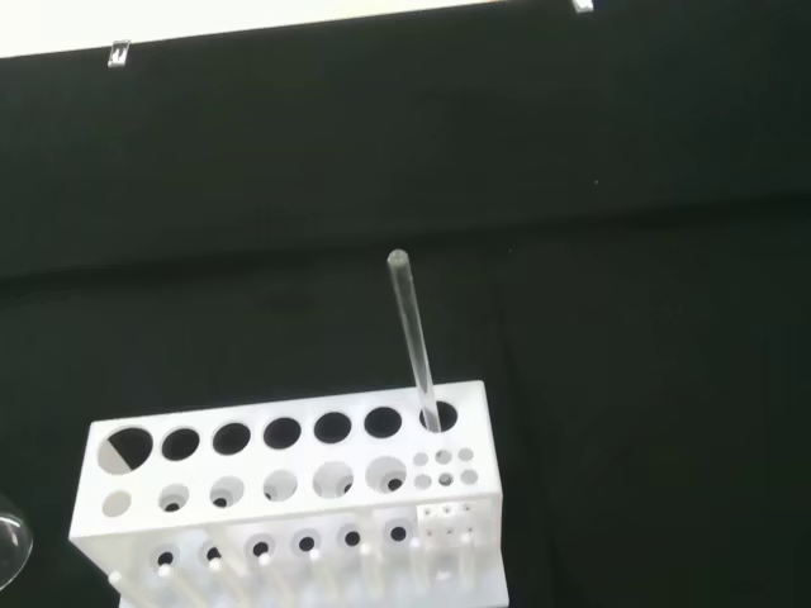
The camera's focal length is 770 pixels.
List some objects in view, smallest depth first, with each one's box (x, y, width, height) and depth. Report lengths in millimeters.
- glass stirring rod: [388, 250, 53, 183], 298 mm
- clear glass container: [0, 493, 33, 97], 493 mm

